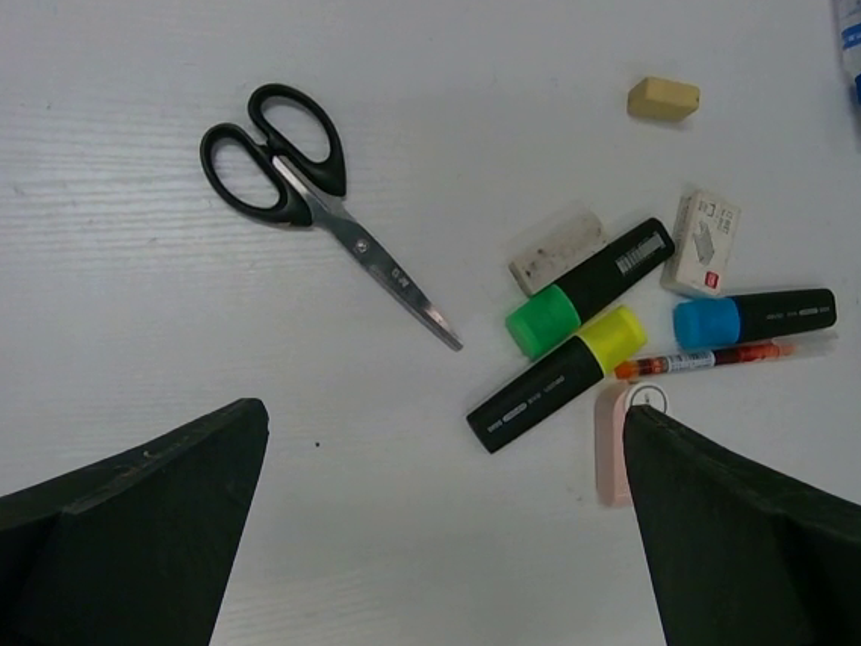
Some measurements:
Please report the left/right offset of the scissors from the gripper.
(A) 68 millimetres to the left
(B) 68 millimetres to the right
(A) 68 millimetres to the left

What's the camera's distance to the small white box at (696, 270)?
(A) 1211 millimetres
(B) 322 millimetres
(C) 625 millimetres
(B) 322 millimetres

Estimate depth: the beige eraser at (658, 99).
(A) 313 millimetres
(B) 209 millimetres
(A) 313 millimetres

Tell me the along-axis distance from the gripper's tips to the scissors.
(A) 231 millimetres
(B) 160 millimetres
(B) 160 millimetres

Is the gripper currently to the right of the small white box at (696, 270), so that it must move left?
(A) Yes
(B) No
(B) No

